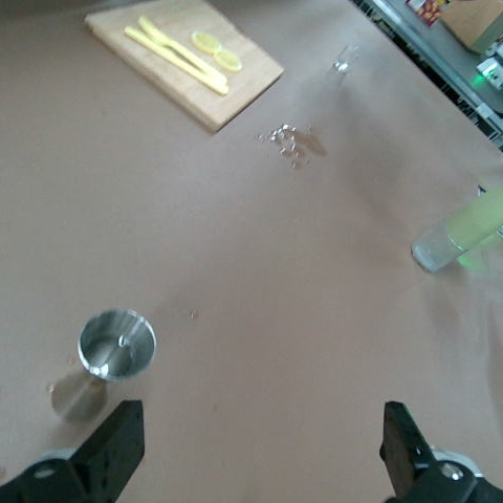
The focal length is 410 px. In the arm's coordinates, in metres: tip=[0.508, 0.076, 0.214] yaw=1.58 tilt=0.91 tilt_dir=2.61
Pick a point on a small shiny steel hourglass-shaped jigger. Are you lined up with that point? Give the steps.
Small shiny steel hourglass-shaped jigger: at (117, 341)
Spot straight below the gripper: (121, 485)
Gap right in the image ≈ -0.044 m
Gap up in the image ≈ 0.073 m
Image right, in the arm's axes = (cos(yaw), sin(yaw)) = (cos(1.58), sin(1.58)) = (-0.009, 1.000)
Image up, in the arm's axes = (-sin(yaw), cos(yaw)) = (-1.000, -0.009)
Move = gap right * image right + gap up * image up = -0.044 * (-0.009, 1.000) + 0.073 * (-1.000, -0.009) = (-0.073, -0.045) m
Target = tip + move = (0.508, 0.076) + (-0.073, -0.045) = (0.435, 0.031) m
Length of the move = sqrt((-0.073)^2 + (-0.045)^2) = 0.086 m
Lined up (within 0.02 m)? 0.086 >= 0.02, so no
